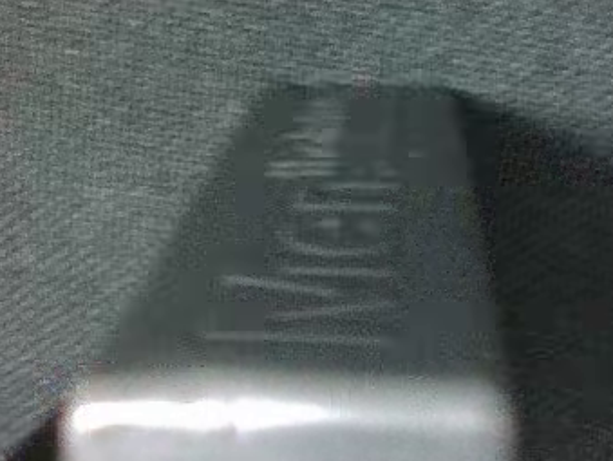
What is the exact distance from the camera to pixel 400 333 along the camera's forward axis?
8.8 cm

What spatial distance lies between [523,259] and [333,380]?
0.104 metres

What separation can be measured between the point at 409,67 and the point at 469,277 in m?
0.078

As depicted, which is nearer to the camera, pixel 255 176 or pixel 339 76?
pixel 255 176

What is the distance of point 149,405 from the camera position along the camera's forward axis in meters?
0.082

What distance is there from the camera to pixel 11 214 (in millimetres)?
185

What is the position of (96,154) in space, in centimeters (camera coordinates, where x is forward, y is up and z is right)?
(18.0, 1.2, -3.4)

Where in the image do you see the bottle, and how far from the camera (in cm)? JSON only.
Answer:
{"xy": [328, 322], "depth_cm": 9.0}

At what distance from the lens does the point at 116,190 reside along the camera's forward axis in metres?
0.182

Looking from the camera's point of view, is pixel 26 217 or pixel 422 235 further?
pixel 26 217

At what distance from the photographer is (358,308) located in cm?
9.2

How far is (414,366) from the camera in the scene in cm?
8.3

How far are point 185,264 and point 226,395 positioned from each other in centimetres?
2.3

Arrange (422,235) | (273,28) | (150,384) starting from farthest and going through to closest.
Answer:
(273,28) → (422,235) → (150,384)

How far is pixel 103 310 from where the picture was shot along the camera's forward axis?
189 millimetres

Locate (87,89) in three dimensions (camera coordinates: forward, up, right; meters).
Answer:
(0.176, 0.023, -0.035)

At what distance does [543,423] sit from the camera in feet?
0.621

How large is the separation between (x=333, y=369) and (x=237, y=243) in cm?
2.7
